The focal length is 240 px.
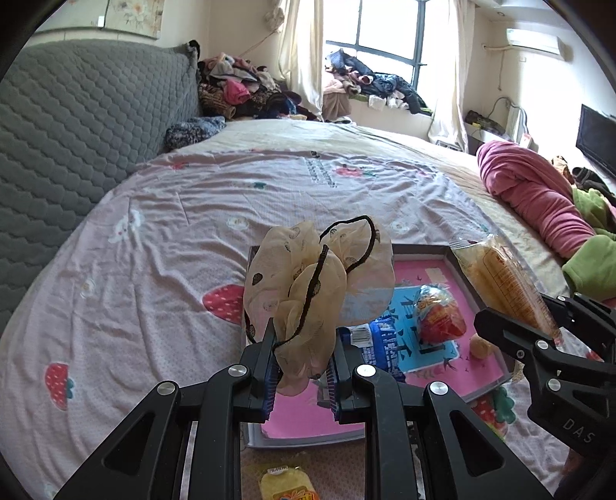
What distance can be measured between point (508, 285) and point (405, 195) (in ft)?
1.426

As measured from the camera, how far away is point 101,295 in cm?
23.6

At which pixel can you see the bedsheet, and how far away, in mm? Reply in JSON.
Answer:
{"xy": [154, 239], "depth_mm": 329}

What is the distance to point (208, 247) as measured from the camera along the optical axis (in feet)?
1.060

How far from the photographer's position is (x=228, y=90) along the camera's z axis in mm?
1169

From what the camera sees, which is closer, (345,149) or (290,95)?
(345,149)

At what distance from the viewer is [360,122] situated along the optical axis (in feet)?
7.353

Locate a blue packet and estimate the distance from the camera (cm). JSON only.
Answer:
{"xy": [381, 342], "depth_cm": 21.0}

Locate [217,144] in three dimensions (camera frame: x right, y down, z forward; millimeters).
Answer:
(-338, -465, 796)

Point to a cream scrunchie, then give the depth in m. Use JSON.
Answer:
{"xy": [312, 285], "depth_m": 0.094}

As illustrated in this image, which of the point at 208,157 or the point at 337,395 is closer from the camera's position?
the point at 337,395

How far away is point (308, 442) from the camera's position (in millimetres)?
155

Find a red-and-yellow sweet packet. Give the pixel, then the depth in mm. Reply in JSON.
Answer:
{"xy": [439, 312], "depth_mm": 216}

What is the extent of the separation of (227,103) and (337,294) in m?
1.575

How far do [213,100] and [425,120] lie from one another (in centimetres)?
239.6

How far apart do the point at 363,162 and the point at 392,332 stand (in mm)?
578

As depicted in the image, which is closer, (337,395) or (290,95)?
(337,395)

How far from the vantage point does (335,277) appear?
0.095 m

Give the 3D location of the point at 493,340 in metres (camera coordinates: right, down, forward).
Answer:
(0.108, 0.044, 0.099)

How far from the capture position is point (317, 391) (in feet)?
0.647

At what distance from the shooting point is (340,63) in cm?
186.2
